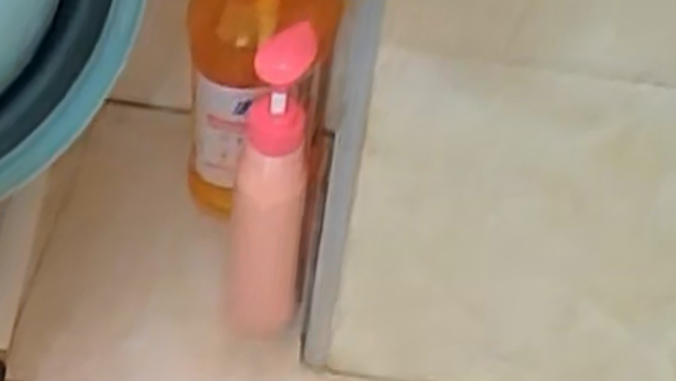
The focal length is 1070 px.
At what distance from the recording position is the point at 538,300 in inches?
26.62

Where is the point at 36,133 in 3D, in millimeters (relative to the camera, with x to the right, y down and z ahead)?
(-180, -34, 636)

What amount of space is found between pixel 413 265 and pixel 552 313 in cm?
9.7

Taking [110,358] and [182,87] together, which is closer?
[110,358]

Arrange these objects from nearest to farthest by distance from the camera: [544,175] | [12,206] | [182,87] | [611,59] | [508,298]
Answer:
[611,59] → [544,175] → [508,298] → [12,206] → [182,87]

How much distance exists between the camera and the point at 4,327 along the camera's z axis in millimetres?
732

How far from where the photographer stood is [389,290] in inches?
26.85

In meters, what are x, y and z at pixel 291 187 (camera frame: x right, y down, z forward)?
(-0.030, -0.002, 0.680)

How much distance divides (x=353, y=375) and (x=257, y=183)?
15.7 centimetres

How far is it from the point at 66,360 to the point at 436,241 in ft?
0.875

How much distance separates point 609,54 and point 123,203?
1.329 ft

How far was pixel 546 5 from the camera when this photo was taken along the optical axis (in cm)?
51.1

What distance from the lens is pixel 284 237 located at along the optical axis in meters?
0.708

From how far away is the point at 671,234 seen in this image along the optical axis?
0.628 m

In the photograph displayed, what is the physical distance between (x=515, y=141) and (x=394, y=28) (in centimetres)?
9.4

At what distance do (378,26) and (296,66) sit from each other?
0.325ft

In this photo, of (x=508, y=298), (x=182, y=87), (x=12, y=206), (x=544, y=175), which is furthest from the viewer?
(x=182, y=87)

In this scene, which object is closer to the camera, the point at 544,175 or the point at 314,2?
the point at 544,175

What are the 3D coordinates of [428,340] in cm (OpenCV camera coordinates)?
(5.9, 9.7, 70.9)

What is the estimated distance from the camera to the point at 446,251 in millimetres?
651

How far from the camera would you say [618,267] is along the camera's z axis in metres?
0.652

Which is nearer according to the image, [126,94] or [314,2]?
[314,2]

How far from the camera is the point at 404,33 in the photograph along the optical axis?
0.539 metres
